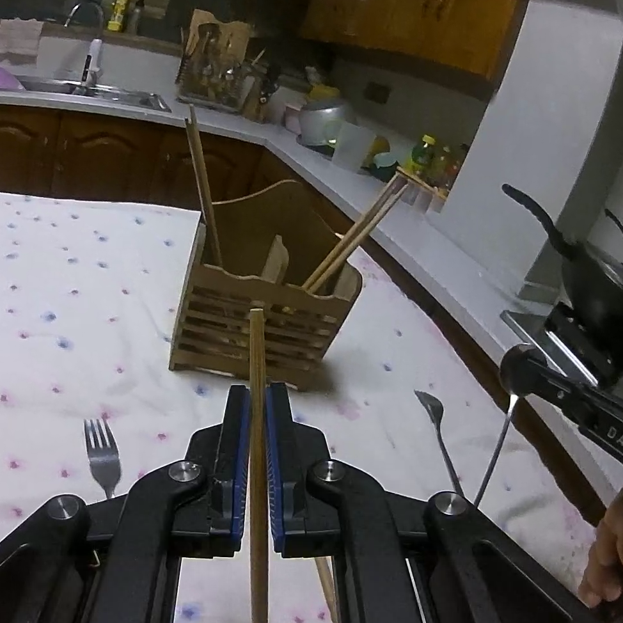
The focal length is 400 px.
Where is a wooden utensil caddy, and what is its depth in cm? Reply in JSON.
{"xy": [302, 321], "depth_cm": 35.1}
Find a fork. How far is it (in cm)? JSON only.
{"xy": [103, 454], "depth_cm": 26.3}
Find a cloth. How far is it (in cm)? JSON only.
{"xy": [7, 321], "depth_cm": 33.3}
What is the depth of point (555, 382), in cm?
18.9
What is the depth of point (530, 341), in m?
0.56
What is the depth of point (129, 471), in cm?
26.2
